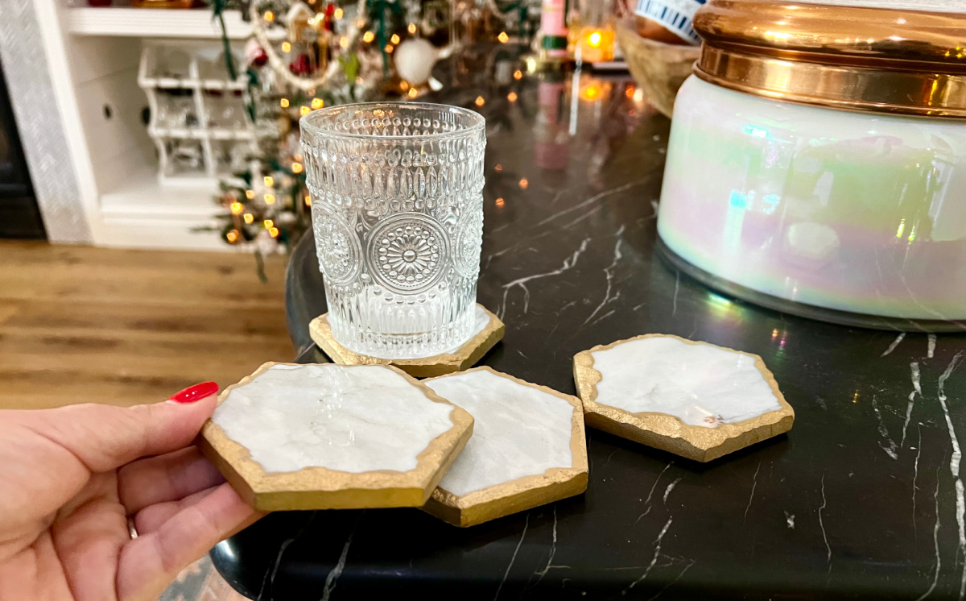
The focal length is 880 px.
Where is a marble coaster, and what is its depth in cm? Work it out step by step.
Pixel: (332, 437)
Opposite edges: (201, 436), (468, 437)
Apparent size = √((468 - 201)² + (437 - 436)²) = 267 px
Physical size ≈ 9.4 cm
Distance = focal length · physical size / apparent size = 880 · 9.4 / 267 = 31.0 cm
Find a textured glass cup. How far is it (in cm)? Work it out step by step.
Pixel: (397, 222)
Opposite edges: (387, 102), (409, 358)
Apparent size = √((409 - 387)² + (358 - 102)²) = 257 px
Physical size ≈ 11.0 cm
Distance = focal length · physical size / apparent size = 880 · 11.0 / 257 = 37.7 cm
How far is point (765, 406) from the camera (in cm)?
36.0
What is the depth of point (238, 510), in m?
0.300
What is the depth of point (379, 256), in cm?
37.6
